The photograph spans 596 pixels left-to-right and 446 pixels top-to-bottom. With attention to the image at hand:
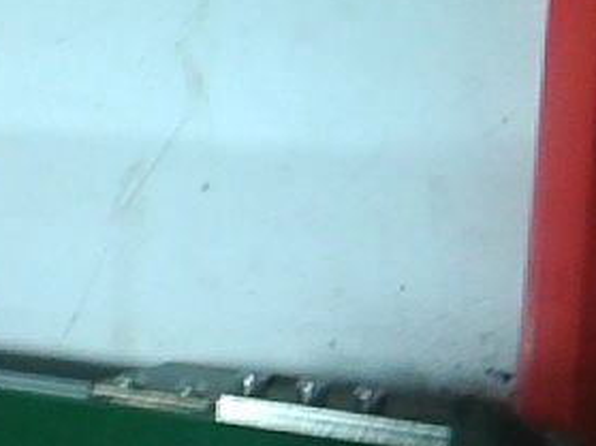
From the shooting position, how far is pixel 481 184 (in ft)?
1.00

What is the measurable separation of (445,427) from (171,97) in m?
0.14

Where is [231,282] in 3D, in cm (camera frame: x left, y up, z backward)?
(2.0, -1.8, -31.6)

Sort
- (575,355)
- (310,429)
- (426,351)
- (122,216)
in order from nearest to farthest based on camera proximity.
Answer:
(310,429)
(575,355)
(426,351)
(122,216)

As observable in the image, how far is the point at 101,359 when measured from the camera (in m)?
0.32

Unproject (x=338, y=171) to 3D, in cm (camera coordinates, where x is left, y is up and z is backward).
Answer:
(-1.2, 1.5, -31.3)

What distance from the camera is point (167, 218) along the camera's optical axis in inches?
12.66

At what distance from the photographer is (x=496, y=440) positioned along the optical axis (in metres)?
0.10

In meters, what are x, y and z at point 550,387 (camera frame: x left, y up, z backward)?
(-0.060, -0.040, -0.266)

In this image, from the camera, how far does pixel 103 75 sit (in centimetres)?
33.0

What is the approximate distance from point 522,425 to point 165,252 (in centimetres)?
22.2

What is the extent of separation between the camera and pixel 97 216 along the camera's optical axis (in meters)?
0.33

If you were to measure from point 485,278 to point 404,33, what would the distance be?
2.94 inches

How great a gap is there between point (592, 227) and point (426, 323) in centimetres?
5.6

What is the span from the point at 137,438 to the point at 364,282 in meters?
0.09

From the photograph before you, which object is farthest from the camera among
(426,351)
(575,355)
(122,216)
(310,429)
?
(122,216)

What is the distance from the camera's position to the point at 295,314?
0.31 m

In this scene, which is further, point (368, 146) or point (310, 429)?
point (368, 146)

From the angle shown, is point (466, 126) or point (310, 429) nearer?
point (310, 429)

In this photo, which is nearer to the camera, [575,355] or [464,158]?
[575,355]

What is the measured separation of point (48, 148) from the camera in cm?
33.1

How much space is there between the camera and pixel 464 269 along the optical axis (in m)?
0.30
